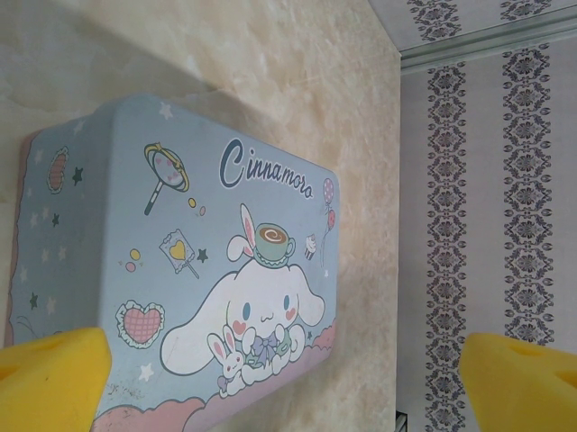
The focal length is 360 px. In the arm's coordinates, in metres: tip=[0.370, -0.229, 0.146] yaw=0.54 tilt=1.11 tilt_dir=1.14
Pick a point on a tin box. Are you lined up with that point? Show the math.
Tin box: pixel (180, 270)
Going straight down, the gripper lands at: (148, 322)
Gap right in the image ≈ 0.013 m
Gap up in the image ≈ 0.018 m
Image right, in the arm's axes = (cos(yaw), sin(yaw)) = (cos(0.54), sin(0.54)) = (0.858, 0.514)
Image up, in the arm's axes = (-sin(yaw), cos(yaw)) = (-0.514, 0.858)
Move = gap right × image right + gap up × image up = 0.013 × (0.858, 0.514) + 0.018 × (-0.514, 0.858) = (0.002, 0.022) m
New position = tip + move = (0.370, -0.229) + (0.002, 0.022) = (0.372, -0.207) m
Length of the move = √(0.002² + 0.022²) = 0.022 m
Lined up (within 0.02 m)? 0.022 ≥ 0.02, so no
